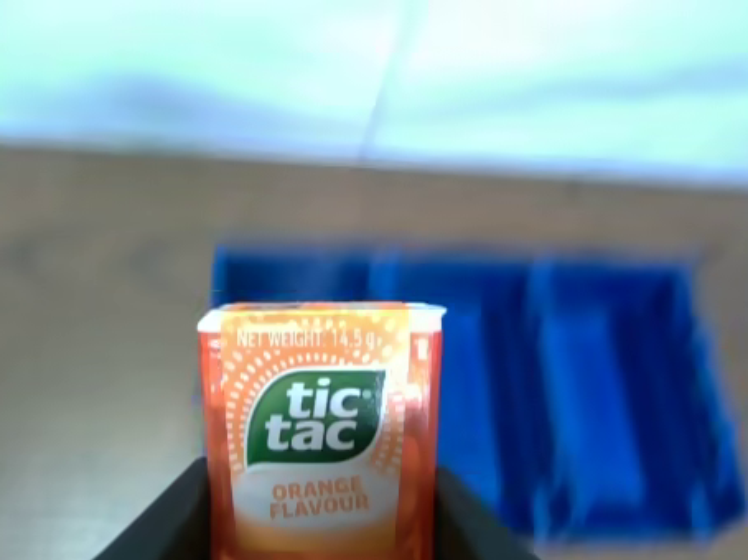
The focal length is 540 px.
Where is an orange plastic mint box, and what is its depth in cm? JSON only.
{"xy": [320, 369], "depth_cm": 7.7}
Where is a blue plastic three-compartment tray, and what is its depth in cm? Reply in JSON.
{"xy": [598, 397], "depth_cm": 37.8}
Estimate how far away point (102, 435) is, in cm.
34.2
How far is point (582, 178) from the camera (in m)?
0.452
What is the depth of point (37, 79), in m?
0.363
